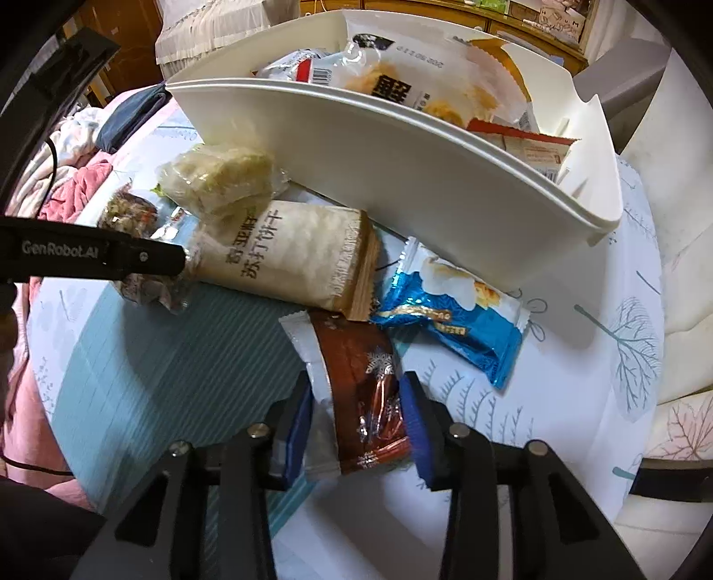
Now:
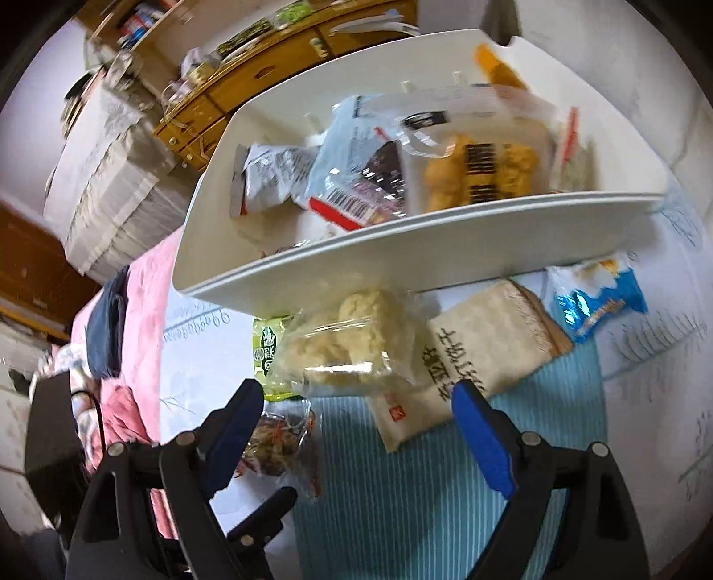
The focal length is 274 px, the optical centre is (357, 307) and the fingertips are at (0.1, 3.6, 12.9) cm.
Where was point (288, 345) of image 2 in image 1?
[185, 153]
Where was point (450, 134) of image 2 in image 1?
[377, 59]
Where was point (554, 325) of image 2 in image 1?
[367, 286]
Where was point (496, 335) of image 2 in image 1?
[306, 244]
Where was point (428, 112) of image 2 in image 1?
[376, 36]
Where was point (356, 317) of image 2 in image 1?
[227, 155]
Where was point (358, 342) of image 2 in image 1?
[207, 164]
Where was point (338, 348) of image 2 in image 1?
[195, 164]
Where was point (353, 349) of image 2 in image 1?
[200, 167]
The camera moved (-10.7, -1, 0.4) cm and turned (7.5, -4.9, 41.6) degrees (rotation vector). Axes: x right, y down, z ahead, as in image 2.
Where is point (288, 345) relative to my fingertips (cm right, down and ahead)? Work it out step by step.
Same point in image 1: (185, 153)
Lens distortion: too large to triangulate
Estimated depth ≈ 16.6 cm
Right of the camera ≈ -4.3 cm
Down from the camera ≈ 2.4 cm
Offset = (right, down, depth) - fingertips = (-4.3, 2.4, 16.6) - (0.1, 3.6, 12.9) = (-4.4, -1.2, 3.7) cm
Would closing now pinch that exact spot? no
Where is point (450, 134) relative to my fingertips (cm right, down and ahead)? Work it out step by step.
Same point in image 1: (377, 59)
Lens distortion: too large to triangulate
Estimated depth ≈ 11.5 cm
Right of the camera ≈ 4.8 cm
Down from the camera ≈ -8.9 cm
Offset = (right, down, depth) - fingertips = (4.8, -8.9, 11.5) - (0.1, 3.6, 12.9) = (4.7, -12.5, -1.4) cm
Would closing now pinch that exact spot? no
